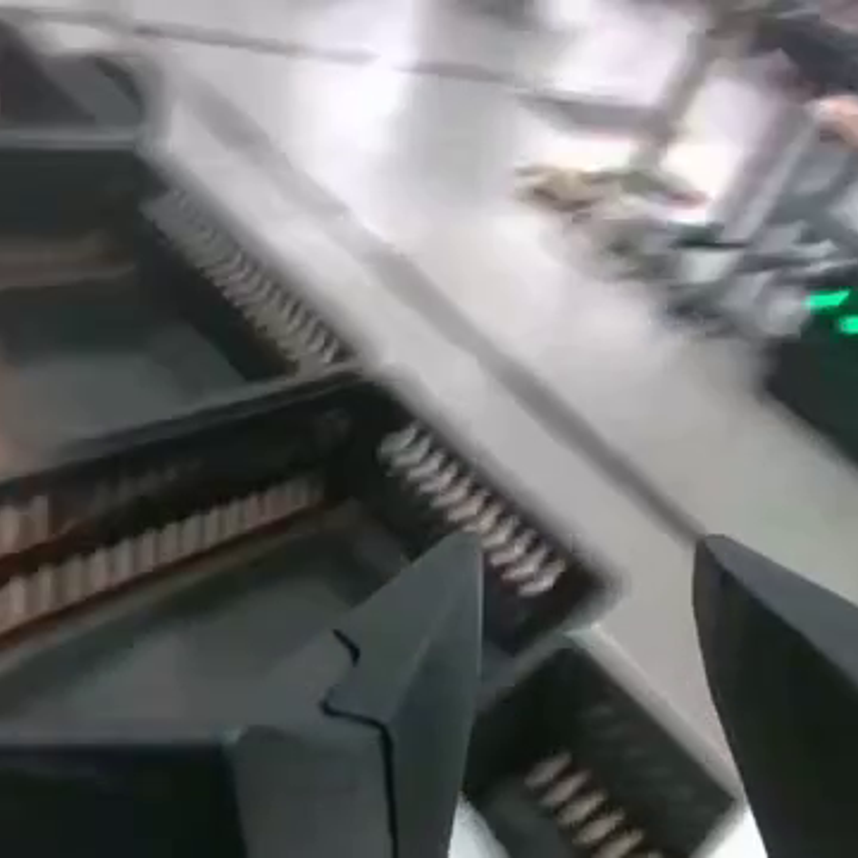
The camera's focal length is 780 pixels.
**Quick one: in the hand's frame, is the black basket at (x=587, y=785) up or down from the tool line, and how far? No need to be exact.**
It's 11 cm down.

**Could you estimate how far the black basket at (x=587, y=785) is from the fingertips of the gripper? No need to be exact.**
It's 13 cm.

